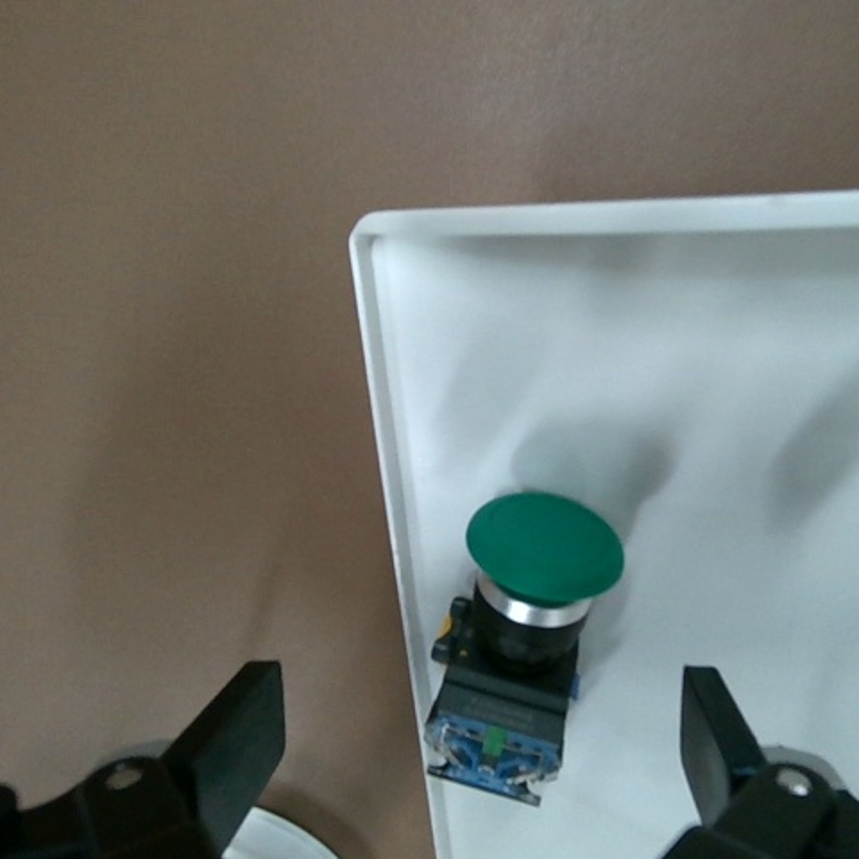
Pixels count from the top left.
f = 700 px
Question: How far should the hand move laterally to line up with the green button at (527,623)? (in cm)
Answer: 0.9 centimetres to the right.

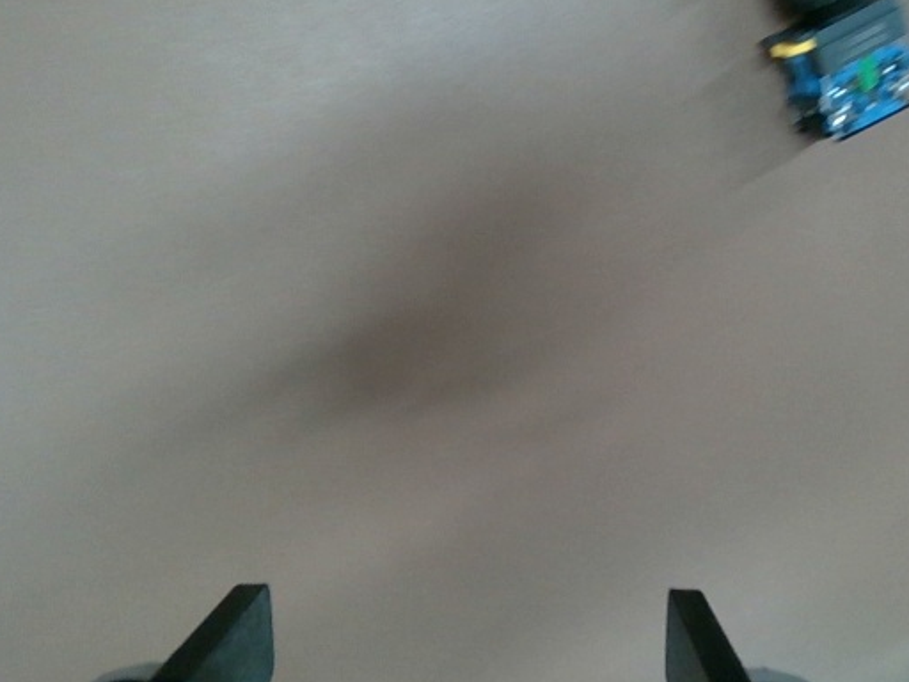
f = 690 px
Question: How far should the hand move laterally to line up with the red-capped button at (828,20)? (in cm)
Answer: 11.8 centimetres to the right.

